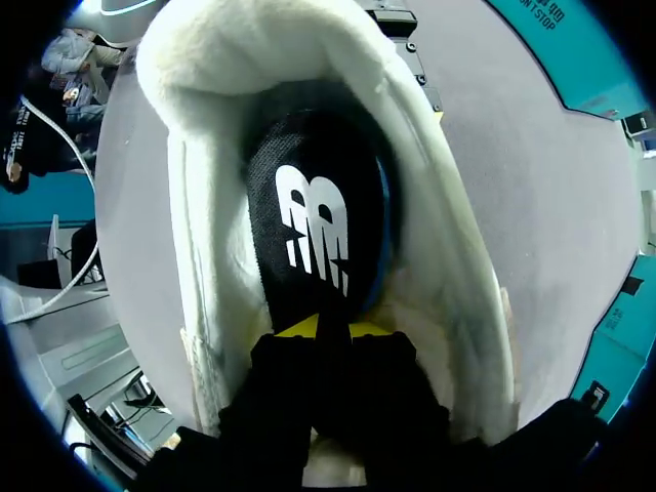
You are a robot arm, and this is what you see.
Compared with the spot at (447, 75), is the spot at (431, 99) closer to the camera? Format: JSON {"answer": true}
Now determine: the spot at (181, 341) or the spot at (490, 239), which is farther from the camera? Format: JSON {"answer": "spot at (181, 341)"}
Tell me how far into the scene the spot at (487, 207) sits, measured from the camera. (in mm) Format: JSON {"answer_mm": 119}
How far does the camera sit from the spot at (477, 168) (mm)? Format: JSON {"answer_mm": 119}
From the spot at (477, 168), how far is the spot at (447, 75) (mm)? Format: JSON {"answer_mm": 79}
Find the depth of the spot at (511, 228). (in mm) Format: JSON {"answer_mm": 117}
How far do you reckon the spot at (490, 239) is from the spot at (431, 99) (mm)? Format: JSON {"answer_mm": 99}
